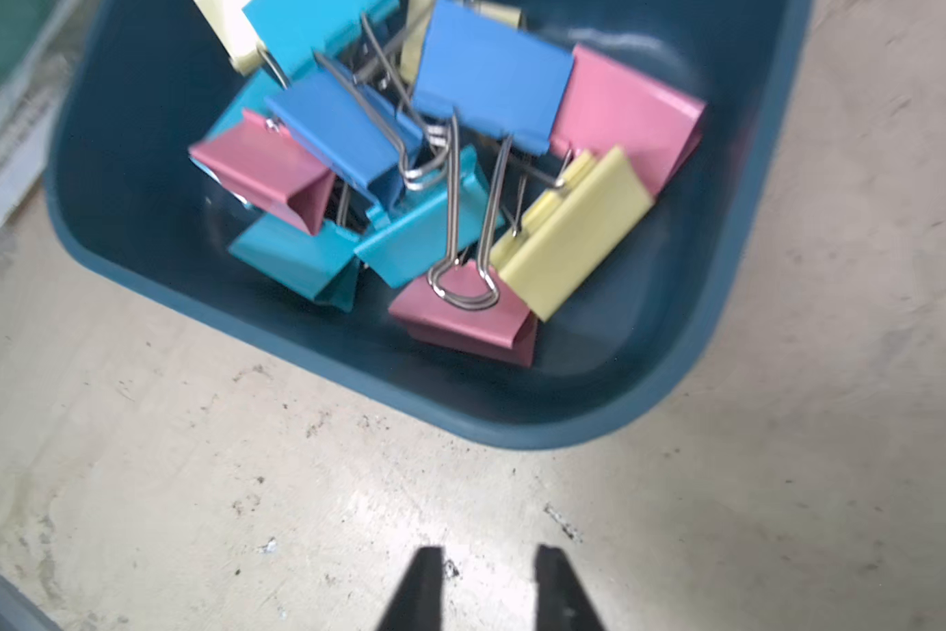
length of the blue clip at pixel 493,75 = 52 mm
